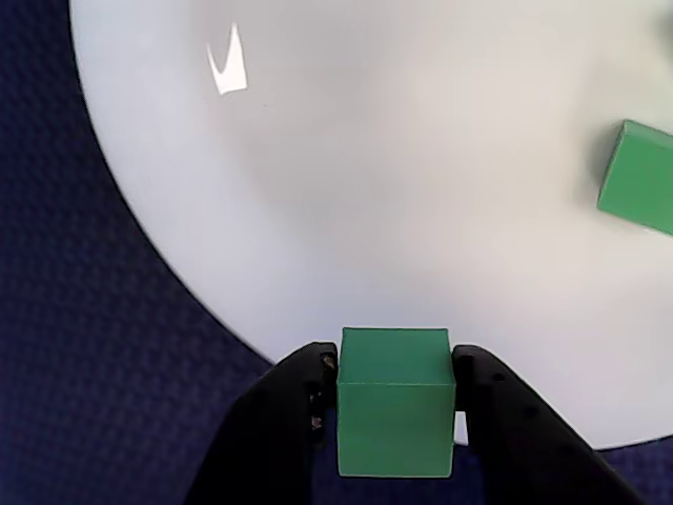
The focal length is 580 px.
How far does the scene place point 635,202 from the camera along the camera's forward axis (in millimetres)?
141

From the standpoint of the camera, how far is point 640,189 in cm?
13.9

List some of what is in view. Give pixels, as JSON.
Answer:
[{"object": "sixth green cube", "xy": [395, 400]}]

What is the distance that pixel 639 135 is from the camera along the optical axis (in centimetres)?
13.7

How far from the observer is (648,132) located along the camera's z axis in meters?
0.142

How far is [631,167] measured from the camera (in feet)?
0.454

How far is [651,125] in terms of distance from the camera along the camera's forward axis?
0.149 metres
